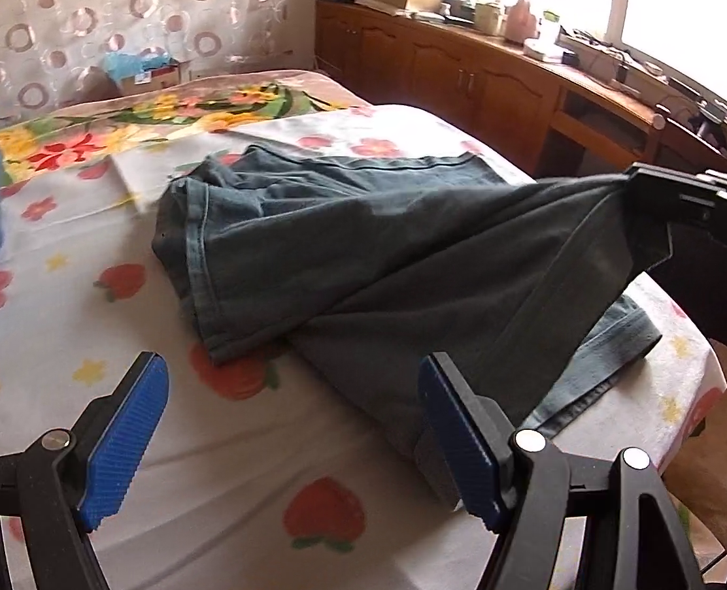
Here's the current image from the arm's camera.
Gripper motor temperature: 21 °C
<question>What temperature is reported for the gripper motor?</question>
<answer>The gripper motor temperature is reported as 21 °C.</answer>
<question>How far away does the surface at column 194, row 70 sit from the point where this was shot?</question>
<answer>1.80 m.</answer>
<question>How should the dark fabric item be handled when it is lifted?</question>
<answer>It should be gripped firmly by an edge and raised slowly so that it does not snag or slip.</answer>
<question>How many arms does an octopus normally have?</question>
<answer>An octopus normally has eight arms.</answer>
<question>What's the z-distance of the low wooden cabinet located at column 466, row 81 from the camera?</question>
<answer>1.47 m.</answer>
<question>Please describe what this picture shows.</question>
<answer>The picture shows a dark blue-grey fabric item lying rumpled on a white sheet printed with strawberries, with part of it being held up at the right, gripper fingers in the foreground and a wooden cabinet in the background.</answer>
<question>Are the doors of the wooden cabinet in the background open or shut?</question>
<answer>The visible cabinet doors are shut.</answer>
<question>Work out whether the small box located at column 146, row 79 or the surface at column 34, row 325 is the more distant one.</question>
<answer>The small box located at column 146, row 79.</answer>
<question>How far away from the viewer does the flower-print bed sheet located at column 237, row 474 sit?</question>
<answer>0.16 m.</answer>
